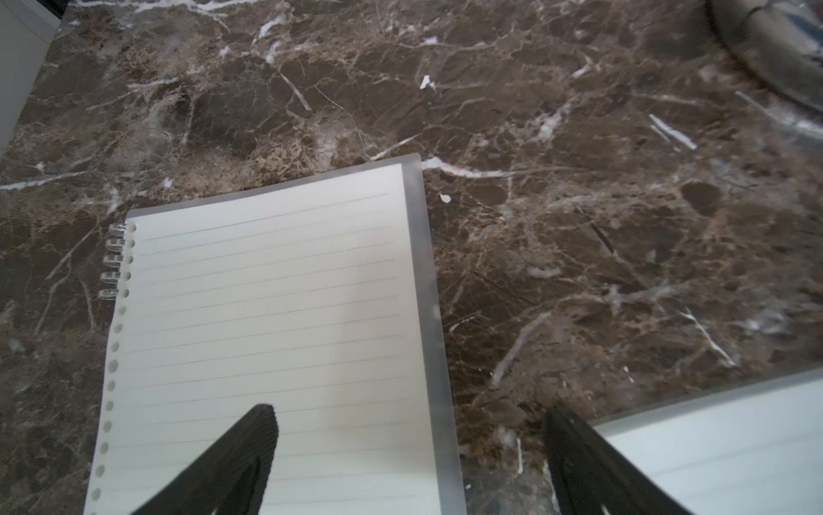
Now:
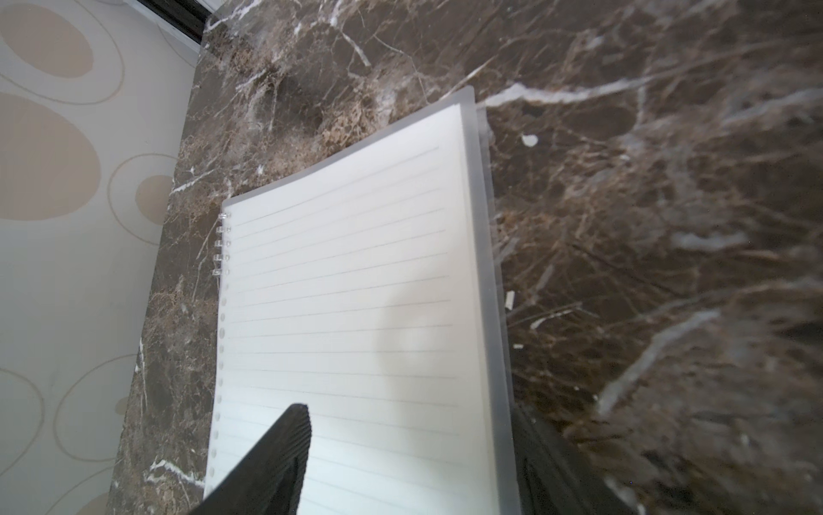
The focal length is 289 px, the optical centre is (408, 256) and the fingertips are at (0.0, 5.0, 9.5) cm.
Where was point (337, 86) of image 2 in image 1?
[274, 119]
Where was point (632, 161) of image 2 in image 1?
[506, 221]
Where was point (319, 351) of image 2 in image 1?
[257, 372]
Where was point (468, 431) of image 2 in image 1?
[414, 418]
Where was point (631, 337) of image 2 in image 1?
[509, 331]
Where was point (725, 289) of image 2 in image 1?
[552, 300]
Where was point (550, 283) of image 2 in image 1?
[461, 298]
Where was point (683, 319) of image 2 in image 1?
[535, 318]
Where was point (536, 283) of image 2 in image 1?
[452, 299]
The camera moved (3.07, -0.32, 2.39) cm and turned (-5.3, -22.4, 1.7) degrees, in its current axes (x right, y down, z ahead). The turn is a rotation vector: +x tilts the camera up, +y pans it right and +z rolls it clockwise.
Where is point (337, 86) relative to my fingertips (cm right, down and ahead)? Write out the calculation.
Same point in image 1: (274, 119)
Lens distortion: small
Corrected for the turn = (274, 119) rotated by (5.3, 22.4, -1.7) degrees = (388, 102)
Disparity in x = 388 - 337 = 51 px
Pixels from centre = 388 - 408 = -20 px
Depth = (focal length * move right - pixels from centre * move ahead) / disparity = (289 * 3.07 - (-20) * 2.39) / 51 = (887.23 - (-47.8)) / 51 = 935.03 / 51 = 18.3 cm
Right of the camera ≈ -4.5 cm
Down from the camera ≈ -10.1 cm
Offset = (right, down, depth) - fingertips = (-4.5, -10.1, 18.3) - (0.0, 5.0, 9.5) = (-4.5, -15.1, 8.8) cm
Between the fingers? no
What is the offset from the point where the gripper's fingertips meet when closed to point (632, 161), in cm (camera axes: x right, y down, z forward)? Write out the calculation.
Same point in image 1: (506, 221)
Lens distortion: small
Corrected for the turn = (506, 221) rotated by (5.3, 22.4, -1.7) degrees = (662, 175)
Disparity in x = 662 - 632 = 30 px
Pixels from centre = 662 - 408 = 254 px
Depth = (focal length * move right - pixels from centre * move ahead) / disparity = (289 * 3.07 - 254 * 2.39) / 30 = (887.23 - 607.06) / 30 = 280.17 / 30 = 9.3 cm
Right of the camera ≈ 7.3 cm
Down from the camera ≈ -2.9 cm
Offset = (right, down, depth) - fingertips = (7.3, -2.9, 9.3) - (0.0, 5.0, 9.5) = (7.3, -7.9, -0.2) cm
Between the fingers? no
